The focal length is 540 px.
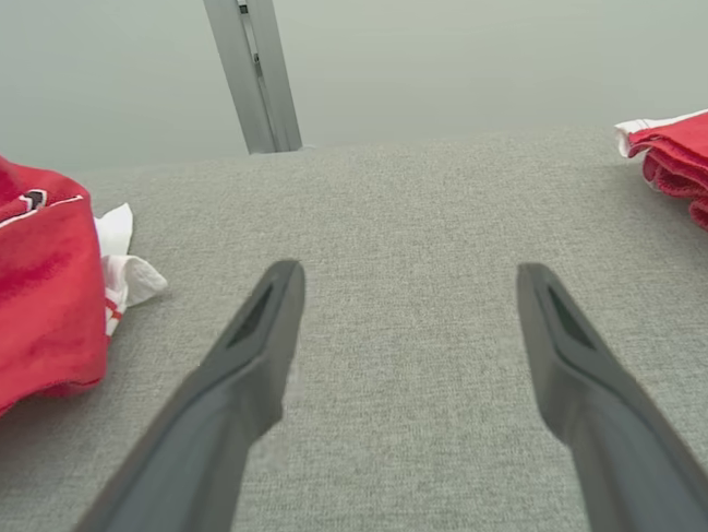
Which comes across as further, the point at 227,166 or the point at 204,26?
the point at 204,26

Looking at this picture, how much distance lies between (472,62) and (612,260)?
1.563ft

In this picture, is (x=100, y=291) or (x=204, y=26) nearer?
(x=100, y=291)

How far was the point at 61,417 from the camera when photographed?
0.23 m

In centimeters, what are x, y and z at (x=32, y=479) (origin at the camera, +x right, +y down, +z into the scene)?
(-12.0, 7.9, 21.1)

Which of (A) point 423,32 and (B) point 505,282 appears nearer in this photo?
(B) point 505,282

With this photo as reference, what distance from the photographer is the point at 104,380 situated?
24.2 centimetres

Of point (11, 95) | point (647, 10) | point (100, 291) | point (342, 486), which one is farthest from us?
point (11, 95)

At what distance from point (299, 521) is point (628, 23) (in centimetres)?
67.9

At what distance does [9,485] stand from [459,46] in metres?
0.62

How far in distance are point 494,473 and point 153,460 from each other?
14.5 cm

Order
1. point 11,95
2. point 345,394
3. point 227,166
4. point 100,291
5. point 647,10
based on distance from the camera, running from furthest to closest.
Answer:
point 11,95, point 647,10, point 227,166, point 100,291, point 345,394

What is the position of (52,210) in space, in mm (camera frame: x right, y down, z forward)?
(-137, -26, 252)

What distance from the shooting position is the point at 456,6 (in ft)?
2.03

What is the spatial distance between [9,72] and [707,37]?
0.88 m

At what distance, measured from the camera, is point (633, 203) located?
294 mm

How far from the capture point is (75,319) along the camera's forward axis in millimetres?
225

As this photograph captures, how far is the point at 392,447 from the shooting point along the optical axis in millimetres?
199

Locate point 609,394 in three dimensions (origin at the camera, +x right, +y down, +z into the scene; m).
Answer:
(0.035, 0.018, 0.073)

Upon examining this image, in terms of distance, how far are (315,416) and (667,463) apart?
0.527ft

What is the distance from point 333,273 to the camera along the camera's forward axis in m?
0.28

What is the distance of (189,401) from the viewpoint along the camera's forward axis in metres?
0.08

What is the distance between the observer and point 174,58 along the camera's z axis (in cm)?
66.9
